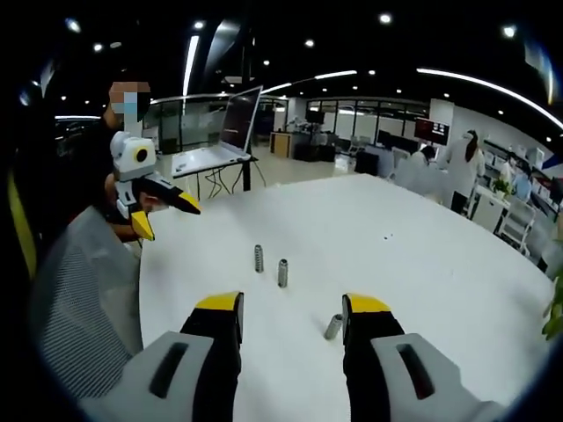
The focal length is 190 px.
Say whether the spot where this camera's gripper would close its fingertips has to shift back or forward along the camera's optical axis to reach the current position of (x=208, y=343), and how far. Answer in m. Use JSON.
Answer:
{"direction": "back", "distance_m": 0.069}

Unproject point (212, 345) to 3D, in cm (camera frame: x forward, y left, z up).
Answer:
(5.6, 3.0, -5.2)

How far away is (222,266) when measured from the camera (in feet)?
1.127

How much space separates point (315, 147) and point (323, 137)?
1.689ft

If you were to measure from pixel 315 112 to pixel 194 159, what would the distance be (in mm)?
4874

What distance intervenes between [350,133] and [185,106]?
5.510 metres

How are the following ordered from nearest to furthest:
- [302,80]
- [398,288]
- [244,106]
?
[398,288], [244,106], [302,80]

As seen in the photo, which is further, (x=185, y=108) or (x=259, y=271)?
(x=185, y=108)

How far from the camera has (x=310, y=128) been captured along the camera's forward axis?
5.067 m

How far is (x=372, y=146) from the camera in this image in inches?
170.60

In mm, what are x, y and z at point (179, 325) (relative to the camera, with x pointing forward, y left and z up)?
(212, 169, -170)

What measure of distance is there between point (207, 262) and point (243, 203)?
0.965ft

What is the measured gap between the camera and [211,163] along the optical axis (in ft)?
1.778

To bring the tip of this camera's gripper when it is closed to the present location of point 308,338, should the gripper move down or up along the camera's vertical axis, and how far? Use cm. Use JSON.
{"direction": "down", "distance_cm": 11.4}

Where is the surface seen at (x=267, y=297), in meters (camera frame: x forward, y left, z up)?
(0.288, 0.035, -0.137)

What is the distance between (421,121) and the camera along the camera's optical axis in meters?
2.297

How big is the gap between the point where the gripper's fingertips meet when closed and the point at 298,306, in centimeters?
17.3

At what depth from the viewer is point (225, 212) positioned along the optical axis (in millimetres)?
549

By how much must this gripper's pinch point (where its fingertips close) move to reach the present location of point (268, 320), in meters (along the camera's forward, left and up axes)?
(0.122, 0.035, -0.097)

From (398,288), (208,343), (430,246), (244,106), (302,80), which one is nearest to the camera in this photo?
(208,343)

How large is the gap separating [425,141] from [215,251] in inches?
136.44

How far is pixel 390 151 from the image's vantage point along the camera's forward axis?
12.645ft

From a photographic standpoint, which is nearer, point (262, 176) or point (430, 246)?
point (430, 246)

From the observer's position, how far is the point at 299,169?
4297mm

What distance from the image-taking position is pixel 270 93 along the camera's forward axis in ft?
16.675

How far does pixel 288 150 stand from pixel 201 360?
5.430 metres

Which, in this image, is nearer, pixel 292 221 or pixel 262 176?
pixel 292 221
